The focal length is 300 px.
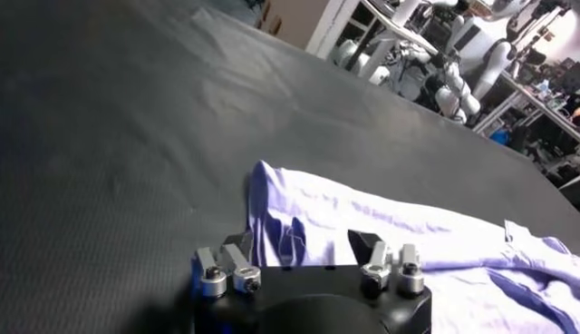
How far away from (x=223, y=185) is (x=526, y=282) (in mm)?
348

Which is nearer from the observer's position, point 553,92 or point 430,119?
point 430,119

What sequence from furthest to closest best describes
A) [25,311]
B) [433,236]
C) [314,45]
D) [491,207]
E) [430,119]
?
1. [314,45]
2. [430,119]
3. [491,207]
4. [433,236]
5. [25,311]

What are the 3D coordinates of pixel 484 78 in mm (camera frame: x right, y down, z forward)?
(1231, -563, 1870)

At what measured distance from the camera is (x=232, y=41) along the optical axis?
1.387 feet

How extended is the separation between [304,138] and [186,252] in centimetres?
20.4

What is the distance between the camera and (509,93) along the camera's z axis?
3756 millimetres

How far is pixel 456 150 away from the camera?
1.978 ft

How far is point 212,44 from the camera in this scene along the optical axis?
0.39m

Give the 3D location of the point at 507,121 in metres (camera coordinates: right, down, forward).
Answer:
(2.791, -0.596, 3.794)

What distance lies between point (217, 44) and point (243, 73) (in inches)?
2.33

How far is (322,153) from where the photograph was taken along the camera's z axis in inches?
13.96

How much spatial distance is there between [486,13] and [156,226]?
241.5cm

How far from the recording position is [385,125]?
502 mm

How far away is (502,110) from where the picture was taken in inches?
145.33

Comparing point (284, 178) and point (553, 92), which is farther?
point (553, 92)

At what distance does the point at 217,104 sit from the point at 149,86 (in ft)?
0.22

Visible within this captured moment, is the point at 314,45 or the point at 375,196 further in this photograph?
the point at 314,45

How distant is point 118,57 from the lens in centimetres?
28.6

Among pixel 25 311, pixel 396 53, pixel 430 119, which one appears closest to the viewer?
pixel 25 311

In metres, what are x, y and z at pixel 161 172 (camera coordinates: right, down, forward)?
(-0.098, 0.004, 0.227)

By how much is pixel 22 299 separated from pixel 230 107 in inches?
9.11

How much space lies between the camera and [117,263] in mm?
172
